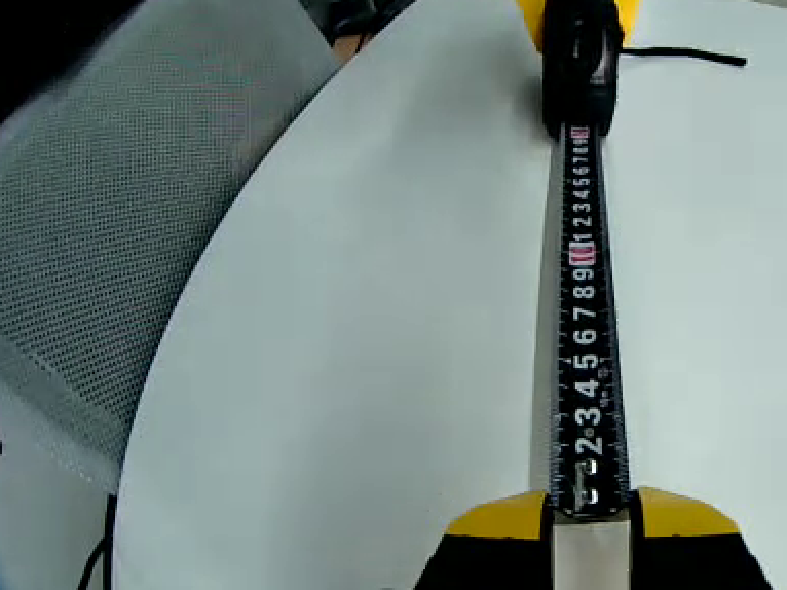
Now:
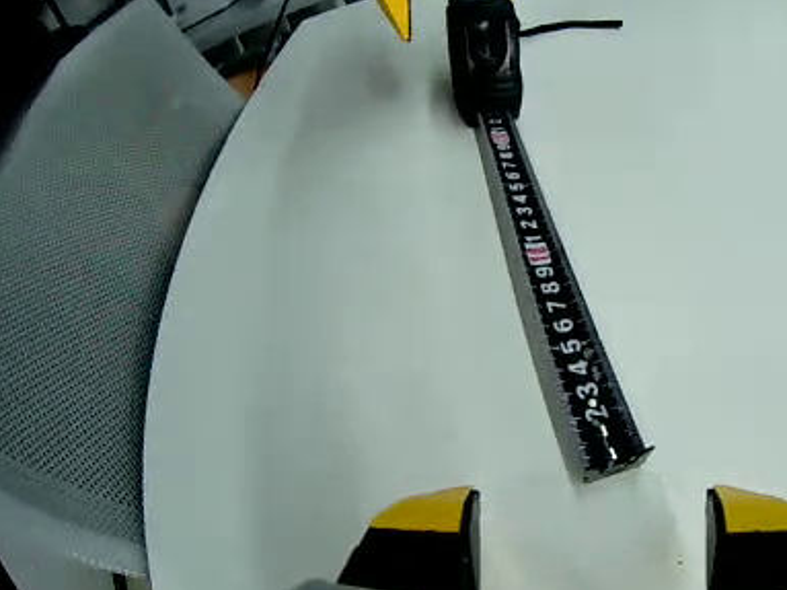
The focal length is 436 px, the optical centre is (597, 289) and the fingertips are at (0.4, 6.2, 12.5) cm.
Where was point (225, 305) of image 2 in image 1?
[263, 264]
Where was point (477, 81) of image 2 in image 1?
[568, 85]
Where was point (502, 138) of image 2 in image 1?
[580, 135]
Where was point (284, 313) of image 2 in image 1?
[314, 290]
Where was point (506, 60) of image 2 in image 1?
[600, 67]
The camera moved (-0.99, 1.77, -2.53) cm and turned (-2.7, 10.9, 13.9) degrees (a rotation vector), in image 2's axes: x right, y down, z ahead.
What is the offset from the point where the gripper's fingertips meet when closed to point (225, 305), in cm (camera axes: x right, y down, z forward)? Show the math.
In image 1: (263, 264)
Lens distortion: too large to triangulate
Depth ≈ 17.5 cm
Right of the camera ≈ -20.5 cm
Down from the camera ≈ 0.9 cm
Offset = (right, down, depth) - fingertips = (-20.5, 0.9, 17.5) - (0.4, 6.2, 12.5) = (-20.9, -5.3, 5.0) cm
Between the fingers? no
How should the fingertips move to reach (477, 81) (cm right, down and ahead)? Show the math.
In image 1: (568, 85)
Lens distortion: too large to triangulate
Depth ≈ 24.2 cm
Right of the camera ≈ -7.4 cm
Down from the camera ≈ -12.9 cm
Offset = (right, down, depth) - fingertips = (-7.4, -12.9, 24.2) - (0.4, 6.2, 12.5) = (-7.8, -19.1, 11.7) cm
Between the fingers? no
